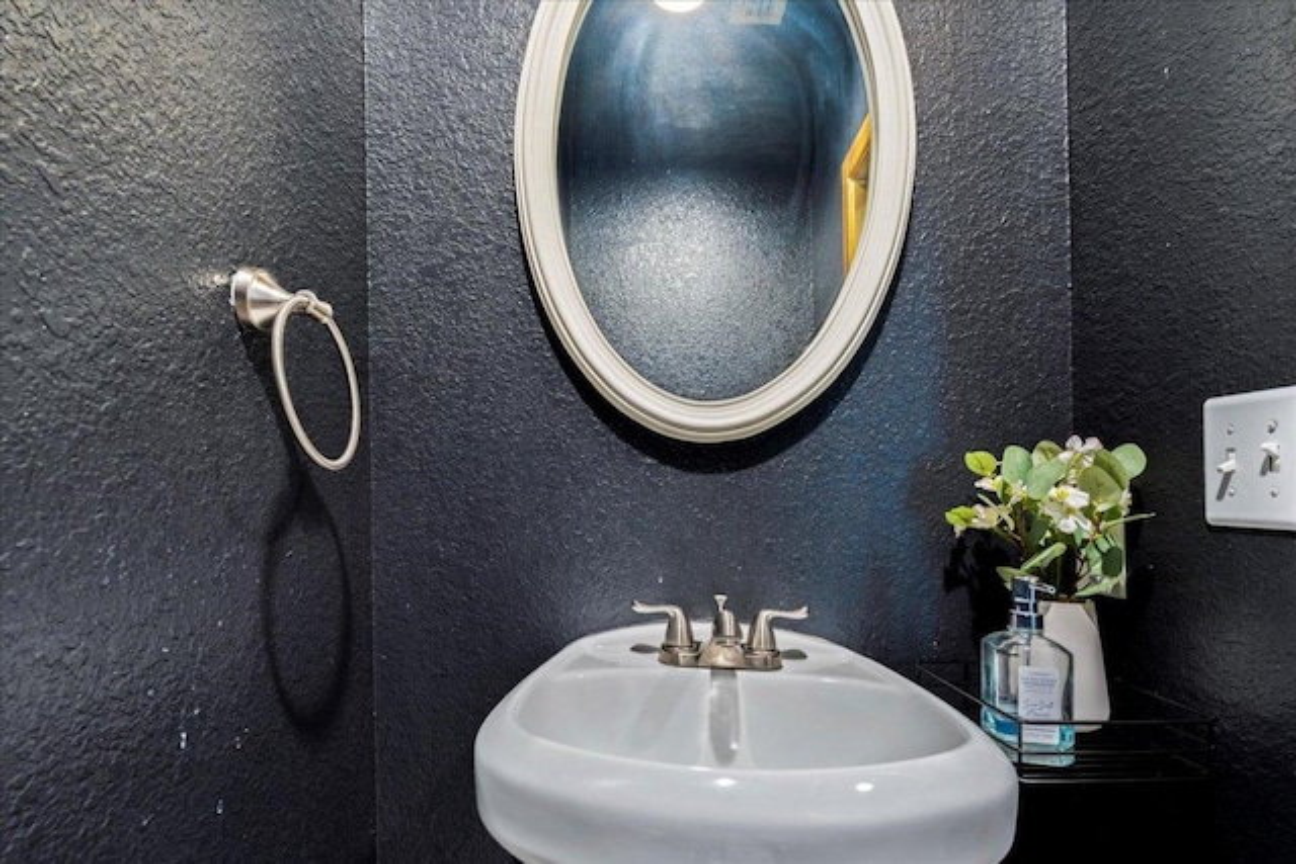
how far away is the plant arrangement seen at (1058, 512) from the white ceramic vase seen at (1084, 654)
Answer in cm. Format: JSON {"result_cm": 15.0}
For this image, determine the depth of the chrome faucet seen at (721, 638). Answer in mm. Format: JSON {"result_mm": 1183}
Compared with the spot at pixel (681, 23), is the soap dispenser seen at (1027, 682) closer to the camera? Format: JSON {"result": true}
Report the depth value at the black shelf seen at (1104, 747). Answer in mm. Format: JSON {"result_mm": 1070}
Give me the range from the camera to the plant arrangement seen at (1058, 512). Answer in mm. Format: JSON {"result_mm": 1126}
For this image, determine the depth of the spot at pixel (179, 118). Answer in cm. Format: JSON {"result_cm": 89.1}
